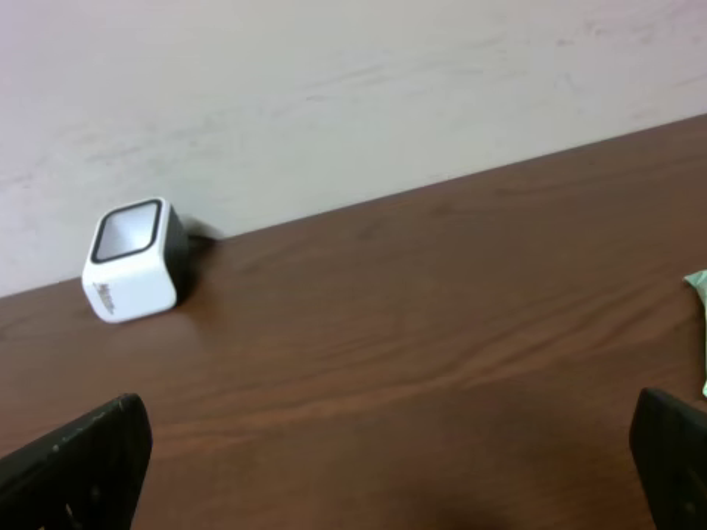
Prompt: What is the range offset of the point at [118, 133] behind the point at [598, 502], in inches? Just the number.
Response: 13.6

Prompt: Depth of the point at [2, 142] from the viewer, in inches? Just the number.
Response: 22.7

Prompt: i need the depth for the point at [259, 242]
Report lengths in inches. Just the number.
Response: 23.8

Prompt: Please estimate how far the point at [259, 242] lies from the point at [13, 299]. Report lengths in inches. Just the number.
Response: 14.0

Prompt: I need the actual distance from the point at [2, 142] to the point at [657, 228], not the on-screen one. Report lengths in inches. Just the number.
Response: 27.7

Prompt: Estimate how far from the lens the point at [13, 299] is. Report lengths in inches. Just the number.
Response: 26.4

